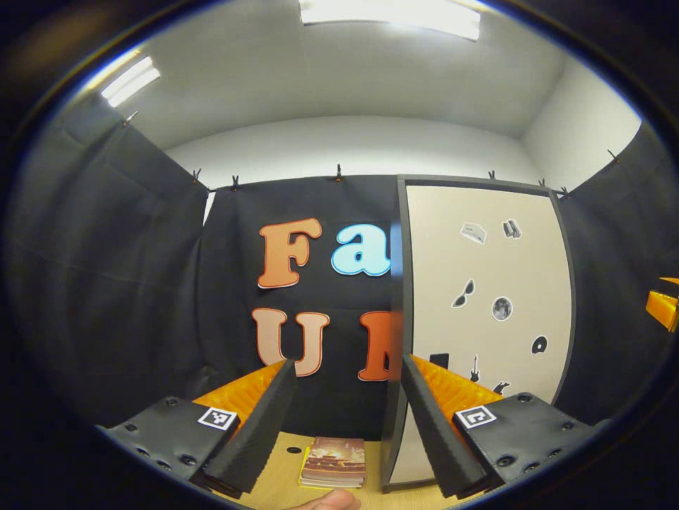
Between the small dark handle @ (439, 360) and the spot at pixel (214, 314), which is at greater depth? Tell me briefly.
Answer: Farther: the spot at pixel (214, 314)
depth of the spot at pixel (437, 153)
Report lengths in millimetres. Tell me briefly.
Answer: About 1598 mm.
Depth to the cabinet @ (484, 312), please. Report lengths in millimetres. Tell me briefly.
Answer: 327 mm or so.
